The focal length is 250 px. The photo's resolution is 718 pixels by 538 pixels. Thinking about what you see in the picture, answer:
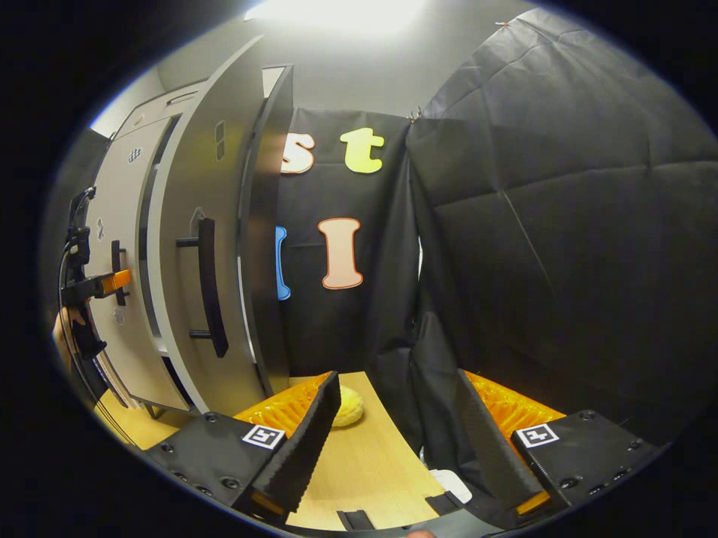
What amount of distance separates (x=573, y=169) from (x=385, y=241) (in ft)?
2.61

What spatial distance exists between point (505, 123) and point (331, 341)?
1070 millimetres

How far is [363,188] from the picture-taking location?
0.95 m

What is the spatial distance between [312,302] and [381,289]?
1.006ft

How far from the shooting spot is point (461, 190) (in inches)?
24.95

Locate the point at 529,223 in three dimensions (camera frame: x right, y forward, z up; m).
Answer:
(0.377, 0.428, 0.120)

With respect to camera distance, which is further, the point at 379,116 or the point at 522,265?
the point at 379,116

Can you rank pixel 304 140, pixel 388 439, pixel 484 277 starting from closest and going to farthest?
pixel 388 439 → pixel 484 277 → pixel 304 140

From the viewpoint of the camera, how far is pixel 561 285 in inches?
14.38

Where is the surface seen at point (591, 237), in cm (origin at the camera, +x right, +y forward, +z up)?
(42.7, 28.3, 7.4)

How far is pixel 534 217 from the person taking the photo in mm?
412

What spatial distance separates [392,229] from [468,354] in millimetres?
649

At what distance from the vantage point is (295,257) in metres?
0.88

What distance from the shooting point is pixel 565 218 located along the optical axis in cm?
33.8

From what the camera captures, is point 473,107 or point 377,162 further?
point 377,162

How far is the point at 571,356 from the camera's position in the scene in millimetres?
327

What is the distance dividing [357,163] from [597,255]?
3.026 feet

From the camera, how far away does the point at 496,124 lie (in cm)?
43.9

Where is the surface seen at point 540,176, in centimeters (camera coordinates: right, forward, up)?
(38.0, 37.1, 23.6)

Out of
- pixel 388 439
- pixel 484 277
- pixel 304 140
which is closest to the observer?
pixel 388 439

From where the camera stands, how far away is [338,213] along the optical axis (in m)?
0.93

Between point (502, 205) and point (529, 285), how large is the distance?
23.1 cm

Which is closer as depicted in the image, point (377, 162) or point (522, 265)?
point (522, 265)
